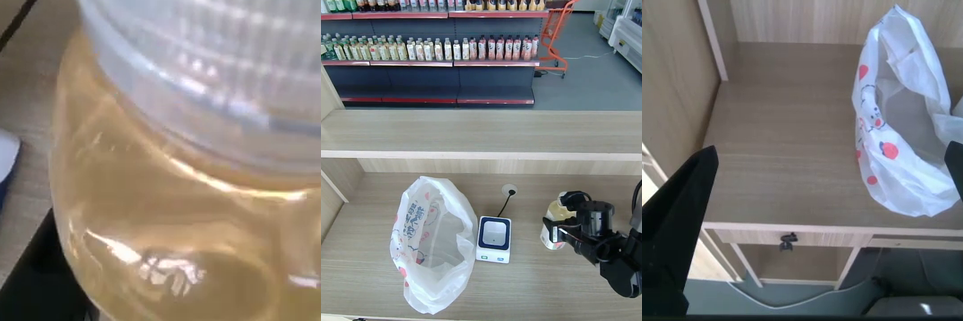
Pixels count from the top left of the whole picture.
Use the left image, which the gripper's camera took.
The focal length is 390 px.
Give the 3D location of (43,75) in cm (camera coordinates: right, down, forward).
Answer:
(-7.3, -5.3, 24.8)

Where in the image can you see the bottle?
[245, 235]

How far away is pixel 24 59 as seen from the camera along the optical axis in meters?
0.25

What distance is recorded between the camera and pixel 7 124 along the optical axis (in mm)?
242

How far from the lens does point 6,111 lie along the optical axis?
0.24 metres

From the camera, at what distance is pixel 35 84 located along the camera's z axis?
247 millimetres

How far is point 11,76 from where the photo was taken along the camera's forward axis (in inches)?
9.91

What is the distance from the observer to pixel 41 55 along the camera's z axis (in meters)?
0.25

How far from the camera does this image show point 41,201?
22.6 cm

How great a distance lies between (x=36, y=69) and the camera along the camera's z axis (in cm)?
25.0
